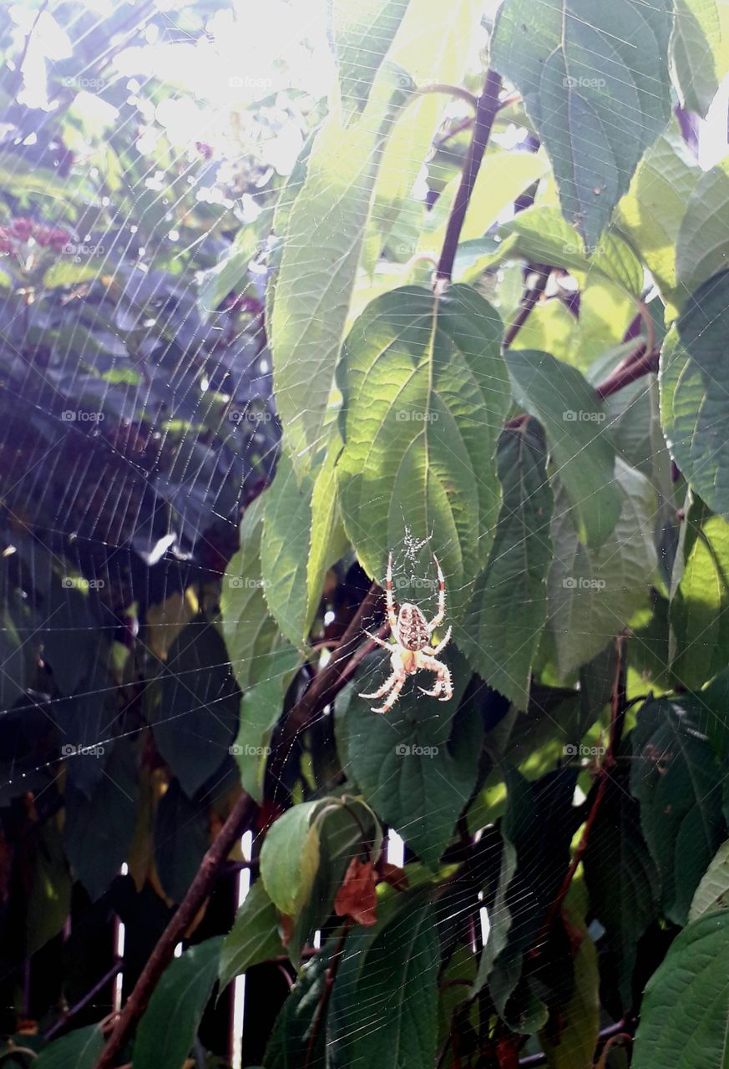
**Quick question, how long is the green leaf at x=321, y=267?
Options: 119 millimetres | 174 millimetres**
119 millimetres

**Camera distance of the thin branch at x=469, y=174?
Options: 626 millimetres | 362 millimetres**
362 millimetres

